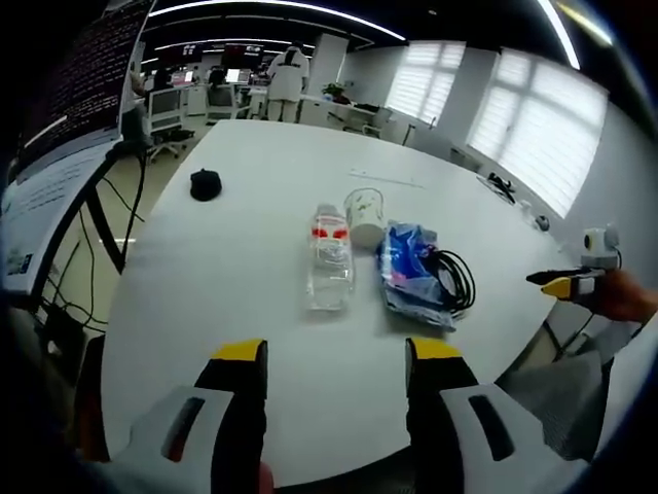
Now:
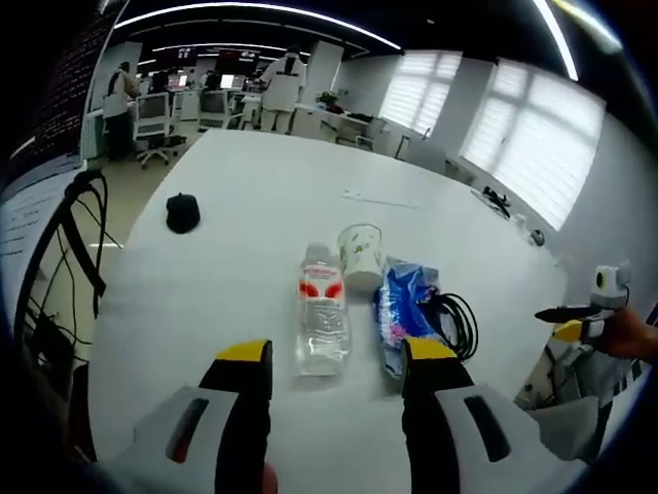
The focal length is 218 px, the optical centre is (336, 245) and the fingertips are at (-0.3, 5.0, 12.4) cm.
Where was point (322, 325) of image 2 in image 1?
[329, 267]
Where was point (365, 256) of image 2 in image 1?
[368, 213]
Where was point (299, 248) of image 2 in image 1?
[309, 210]
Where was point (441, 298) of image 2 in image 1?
[439, 255]
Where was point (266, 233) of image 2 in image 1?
[281, 199]
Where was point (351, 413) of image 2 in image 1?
[355, 345]
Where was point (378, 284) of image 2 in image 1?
[381, 239]
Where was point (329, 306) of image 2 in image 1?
[336, 245]
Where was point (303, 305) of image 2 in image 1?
[314, 250]
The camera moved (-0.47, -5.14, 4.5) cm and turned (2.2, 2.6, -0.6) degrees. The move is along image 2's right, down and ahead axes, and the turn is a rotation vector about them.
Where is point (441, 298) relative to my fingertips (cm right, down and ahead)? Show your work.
Match in image 1: (439, 255)
Lens distortion: too large to triangulate
Depth ≈ 30.5 cm
Right of the camera ≈ 16.4 cm
Down from the camera ≈ 8.4 cm
Offset = (right, down, depth) − fingertips = (16.4, 8.4, 30.5) − (-0.3, 5.0, 12.4) = (16.7, 3.4, 18.1) cm
Between the fingers? no
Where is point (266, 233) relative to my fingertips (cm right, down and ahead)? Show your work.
Match in image 1: (281, 199)
Lens distortion: too large to triangulate
Depth ≈ 35.1 cm
Right of the camera ≈ -11.6 cm
Down from the camera ≈ -2.0 cm
Offset = (right, down, depth) − fingertips = (-11.6, -2.0, 35.1) − (-0.3, 5.0, 12.4) = (-11.3, -7.0, 22.7) cm
Between the fingers? no
